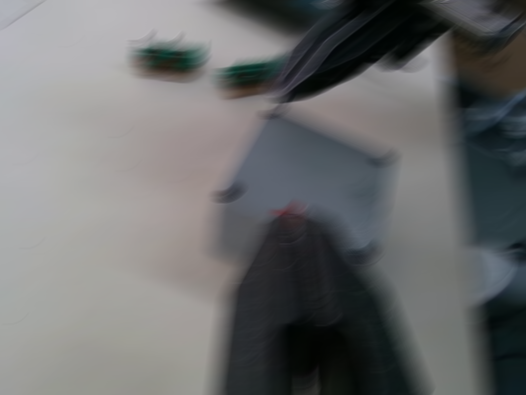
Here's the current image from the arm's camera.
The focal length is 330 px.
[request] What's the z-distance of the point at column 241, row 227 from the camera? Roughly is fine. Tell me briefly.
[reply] Looks like 16 centimetres.
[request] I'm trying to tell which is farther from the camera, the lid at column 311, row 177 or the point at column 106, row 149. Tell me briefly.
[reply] The point at column 106, row 149, by depth.
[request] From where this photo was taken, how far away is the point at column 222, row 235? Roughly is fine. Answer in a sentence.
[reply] The depth is 17 centimetres.
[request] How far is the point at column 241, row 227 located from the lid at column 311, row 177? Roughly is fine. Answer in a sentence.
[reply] I'd say 4 centimetres.
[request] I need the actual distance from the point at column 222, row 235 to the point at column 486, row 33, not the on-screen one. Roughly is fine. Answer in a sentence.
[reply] I'd say 15 centimetres.
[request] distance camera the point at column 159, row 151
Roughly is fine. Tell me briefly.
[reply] About 22 centimetres from the camera.
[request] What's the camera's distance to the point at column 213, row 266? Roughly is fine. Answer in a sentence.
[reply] That's 18 centimetres.
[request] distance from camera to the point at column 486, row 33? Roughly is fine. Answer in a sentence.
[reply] I'd say 14 centimetres.
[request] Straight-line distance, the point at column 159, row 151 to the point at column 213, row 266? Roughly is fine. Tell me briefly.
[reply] Looks like 9 centimetres.
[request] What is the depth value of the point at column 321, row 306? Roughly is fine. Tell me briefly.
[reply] Close to 6 centimetres.
